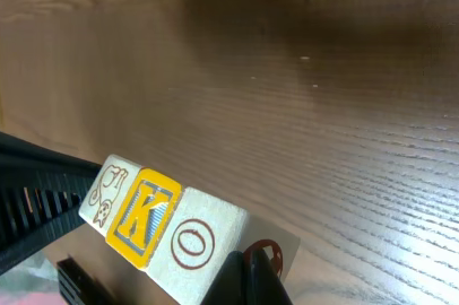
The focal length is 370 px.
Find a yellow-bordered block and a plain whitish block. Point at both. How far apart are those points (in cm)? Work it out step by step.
Yellow-bordered block: pixel (152, 199), depth ≈ 13.2 cm
Plain whitish block: pixel (103, 199), depth ≈ 14.9 cm
Gap in the image plane ≈ 2.4 cm
Depth gap = 14.9 − 13.2 = 1.7 cm
Straight-line distance = √(gap in the image plane² + depth gap²) = √(2.4² + 1.7²) = 2.9 cm
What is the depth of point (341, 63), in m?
0.202
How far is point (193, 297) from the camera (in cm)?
10.6
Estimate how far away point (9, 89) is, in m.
0.813
